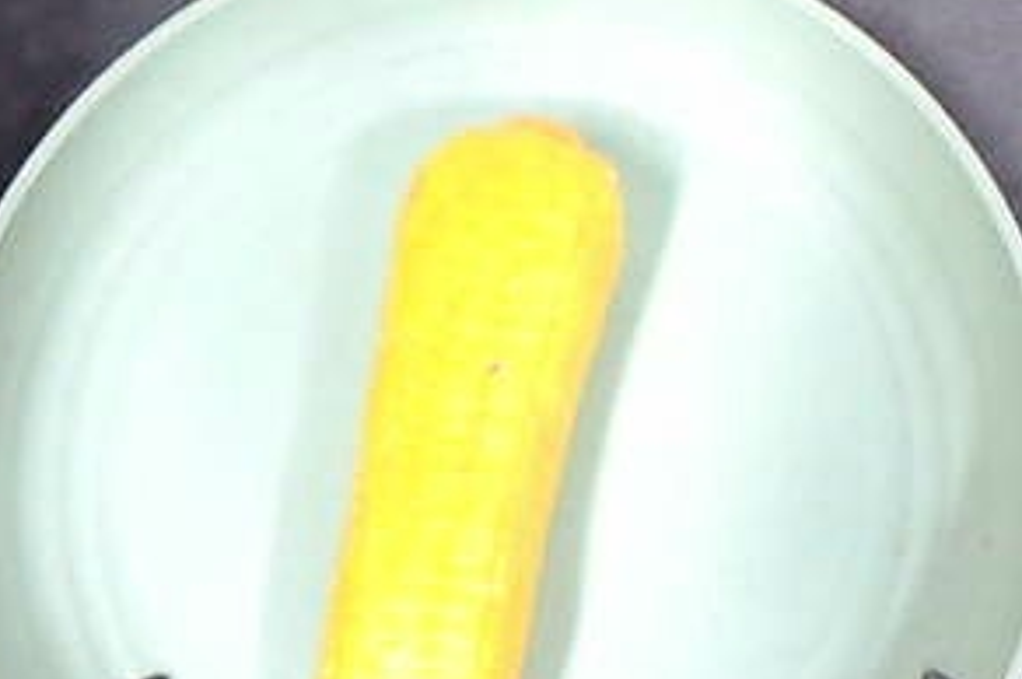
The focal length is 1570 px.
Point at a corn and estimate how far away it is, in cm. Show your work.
Position in the image: (509, 232)
Edges: (354, 484), (548, 531)
Size in pixels = sqrt((548 - 354)**2 + (531 - 484)**2) = 200 px
Physical size ~ 3.4 cm
Distance = focal length * physical size / size in pixels = 1570 * 3.4 / 200 = 26.7 cm
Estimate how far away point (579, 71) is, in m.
0.306
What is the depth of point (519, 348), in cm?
26.3
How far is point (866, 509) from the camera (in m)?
0.289
